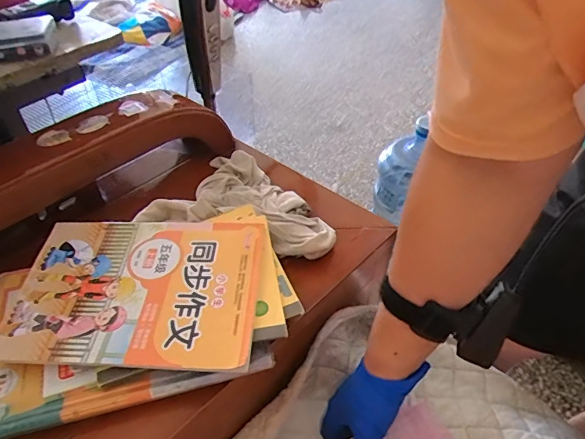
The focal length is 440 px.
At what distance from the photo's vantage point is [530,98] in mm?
249

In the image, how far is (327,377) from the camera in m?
0.506

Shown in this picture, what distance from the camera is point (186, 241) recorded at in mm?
454

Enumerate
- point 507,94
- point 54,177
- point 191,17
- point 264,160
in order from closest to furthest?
point 507,94, point 54,177, point 264,160, point 191,17

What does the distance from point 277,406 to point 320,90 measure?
1.573 m

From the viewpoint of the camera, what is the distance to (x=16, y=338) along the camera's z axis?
1.242ft

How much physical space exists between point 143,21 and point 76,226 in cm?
222.5

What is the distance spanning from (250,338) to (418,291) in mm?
143

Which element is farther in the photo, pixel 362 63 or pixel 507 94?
pixel 362 63

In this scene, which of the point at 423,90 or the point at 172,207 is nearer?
the point at 172,207

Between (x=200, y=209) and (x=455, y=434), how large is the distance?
0.373 m

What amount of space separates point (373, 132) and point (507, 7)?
4.698 feet

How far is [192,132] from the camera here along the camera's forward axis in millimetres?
570

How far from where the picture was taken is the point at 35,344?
37.6 cm

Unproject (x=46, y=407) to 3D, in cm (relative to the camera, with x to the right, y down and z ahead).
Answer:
(-20.4, 15.6, 35.4)

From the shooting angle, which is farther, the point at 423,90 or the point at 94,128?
the point at 423,90

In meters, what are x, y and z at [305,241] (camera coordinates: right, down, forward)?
(0.013, 0.023, 0.477)

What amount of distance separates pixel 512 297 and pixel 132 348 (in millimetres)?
319

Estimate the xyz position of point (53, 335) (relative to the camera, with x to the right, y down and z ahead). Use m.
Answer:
(-0.212, 0.103, 0.379)

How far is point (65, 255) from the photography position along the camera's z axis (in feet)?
1.465

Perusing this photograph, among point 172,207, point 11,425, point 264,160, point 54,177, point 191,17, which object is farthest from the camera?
point 191,17

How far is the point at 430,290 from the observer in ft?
1.168

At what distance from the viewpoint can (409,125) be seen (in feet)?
5.359
